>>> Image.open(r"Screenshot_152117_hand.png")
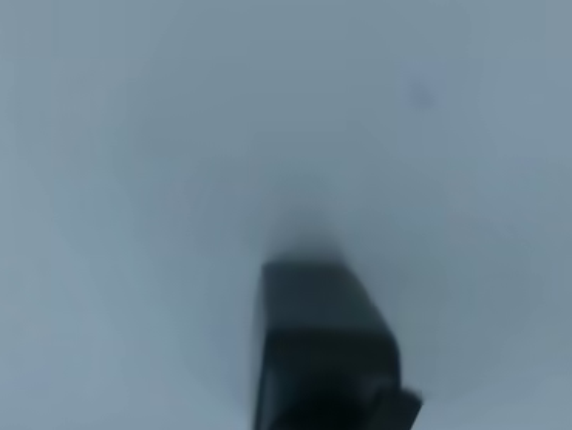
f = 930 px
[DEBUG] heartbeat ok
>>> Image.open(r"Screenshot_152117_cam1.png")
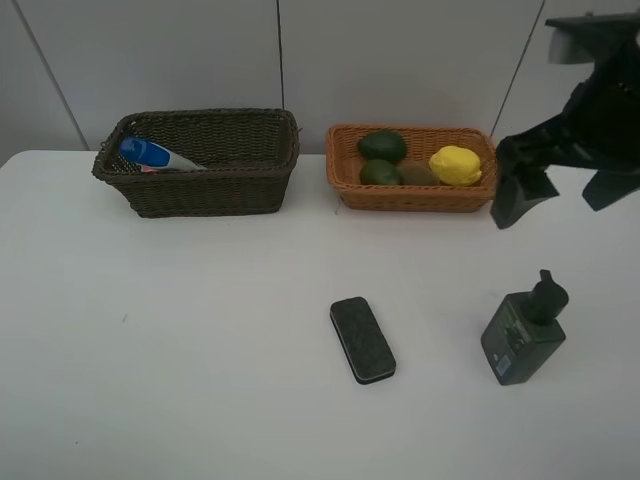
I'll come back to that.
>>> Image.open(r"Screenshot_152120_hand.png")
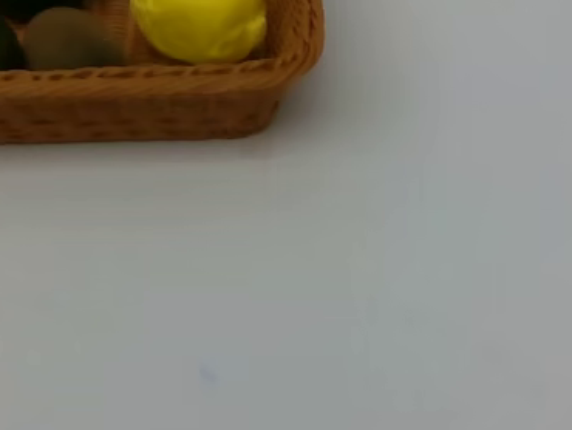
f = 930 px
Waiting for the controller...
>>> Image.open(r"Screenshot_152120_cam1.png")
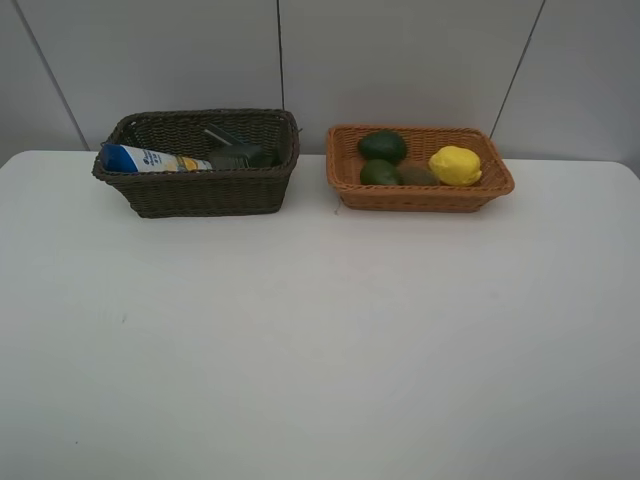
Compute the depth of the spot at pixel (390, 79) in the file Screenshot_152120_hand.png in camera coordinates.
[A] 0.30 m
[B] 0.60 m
[B]
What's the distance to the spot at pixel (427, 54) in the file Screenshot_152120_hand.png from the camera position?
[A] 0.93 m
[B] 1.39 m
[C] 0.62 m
[C]
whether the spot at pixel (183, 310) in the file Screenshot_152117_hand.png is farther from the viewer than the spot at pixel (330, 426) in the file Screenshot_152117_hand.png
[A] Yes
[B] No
[A]
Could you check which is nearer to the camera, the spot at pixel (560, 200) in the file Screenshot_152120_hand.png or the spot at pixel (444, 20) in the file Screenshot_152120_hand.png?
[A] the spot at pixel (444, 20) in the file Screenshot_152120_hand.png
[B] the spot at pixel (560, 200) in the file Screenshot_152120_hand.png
[B]
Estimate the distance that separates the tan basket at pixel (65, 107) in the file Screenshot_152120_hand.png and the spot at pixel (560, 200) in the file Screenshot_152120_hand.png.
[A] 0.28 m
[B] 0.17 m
[A]
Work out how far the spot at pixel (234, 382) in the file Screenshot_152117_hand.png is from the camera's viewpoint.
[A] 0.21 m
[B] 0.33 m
[B]
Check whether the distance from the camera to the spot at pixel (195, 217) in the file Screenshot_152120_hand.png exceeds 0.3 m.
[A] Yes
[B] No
[A]
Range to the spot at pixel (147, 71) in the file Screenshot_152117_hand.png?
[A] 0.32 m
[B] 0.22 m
[A]
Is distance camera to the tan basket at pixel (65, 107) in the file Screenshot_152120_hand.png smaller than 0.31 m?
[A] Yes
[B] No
[B]
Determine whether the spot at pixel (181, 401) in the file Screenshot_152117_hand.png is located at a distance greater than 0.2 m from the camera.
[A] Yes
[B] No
[A]
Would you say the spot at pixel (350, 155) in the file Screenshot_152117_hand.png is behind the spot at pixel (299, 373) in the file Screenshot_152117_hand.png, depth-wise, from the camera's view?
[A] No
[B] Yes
[B]
